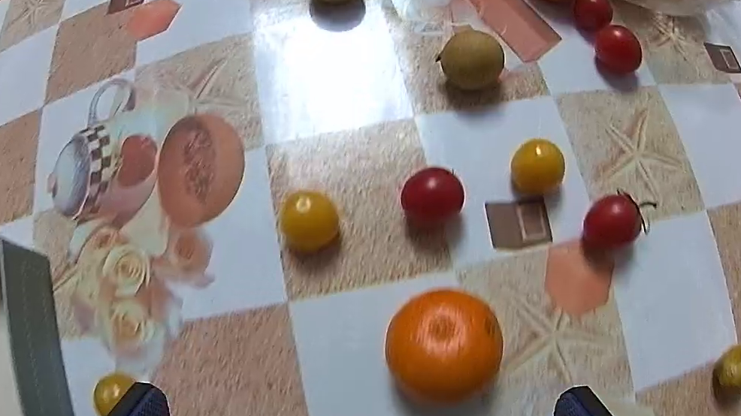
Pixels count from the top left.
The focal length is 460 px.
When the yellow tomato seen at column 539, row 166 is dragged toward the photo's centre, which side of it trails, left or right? right
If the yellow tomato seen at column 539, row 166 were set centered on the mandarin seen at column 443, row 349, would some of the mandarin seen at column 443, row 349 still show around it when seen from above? yes
